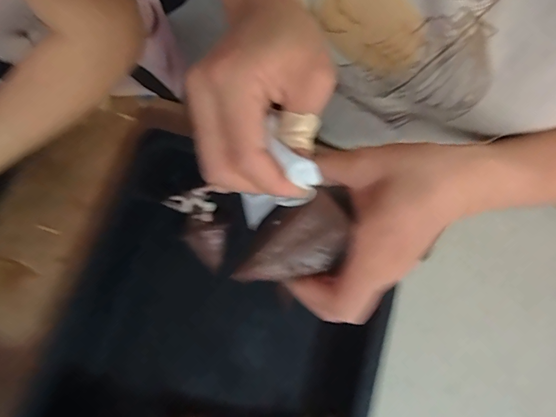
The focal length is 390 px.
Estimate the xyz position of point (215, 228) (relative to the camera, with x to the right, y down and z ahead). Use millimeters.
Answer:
(-73, 23, 464)

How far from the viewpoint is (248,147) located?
0.621ft

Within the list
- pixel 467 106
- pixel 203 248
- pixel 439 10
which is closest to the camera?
pixel 439 10

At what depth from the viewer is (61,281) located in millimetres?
486

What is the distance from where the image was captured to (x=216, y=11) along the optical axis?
59.57 inches

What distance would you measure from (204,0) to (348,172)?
1.48 meters

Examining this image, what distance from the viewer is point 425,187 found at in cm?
21.0

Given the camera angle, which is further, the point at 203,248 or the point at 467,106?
the point at 203,248

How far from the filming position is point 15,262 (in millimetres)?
495

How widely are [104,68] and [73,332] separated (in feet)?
0.97

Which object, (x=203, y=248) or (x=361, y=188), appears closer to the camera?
(x=361, y=188)

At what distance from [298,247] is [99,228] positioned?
1.228 ft

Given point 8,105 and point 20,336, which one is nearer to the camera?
point 8,105

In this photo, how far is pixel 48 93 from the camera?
36.3cm

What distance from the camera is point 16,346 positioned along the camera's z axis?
0.47m

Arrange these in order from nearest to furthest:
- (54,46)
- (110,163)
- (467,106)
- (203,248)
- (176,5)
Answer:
(467,106) → (54,46) → (203,248) → (110,163) → (176,5)

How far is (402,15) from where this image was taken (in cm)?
21.6

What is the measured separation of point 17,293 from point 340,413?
0.40 meters

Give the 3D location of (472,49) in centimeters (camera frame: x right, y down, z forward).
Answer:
(10.5, -8.6, 20.7)

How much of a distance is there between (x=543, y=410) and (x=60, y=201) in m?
0.63

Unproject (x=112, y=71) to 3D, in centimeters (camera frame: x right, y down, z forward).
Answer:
(-15.0, -12.4, 36.3)

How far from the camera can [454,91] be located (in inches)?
9.40

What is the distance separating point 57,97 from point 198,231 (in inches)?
7.62
